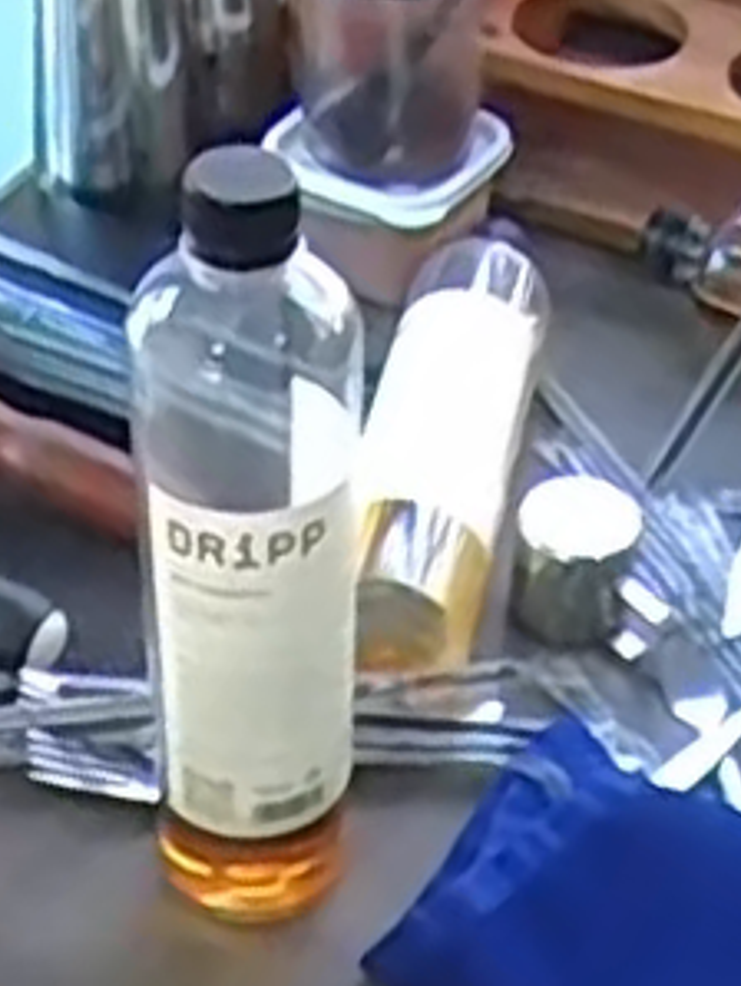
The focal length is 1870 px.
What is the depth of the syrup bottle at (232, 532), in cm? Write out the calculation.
Endpoints: (252, 146), (252, 923)
True size ≈ 23.3 cm
Apparent size = 923 - 146 = 777 px
Depth = focal length × true size / apparent size = 1870 × 23.3 / 777 = 56.1 cm
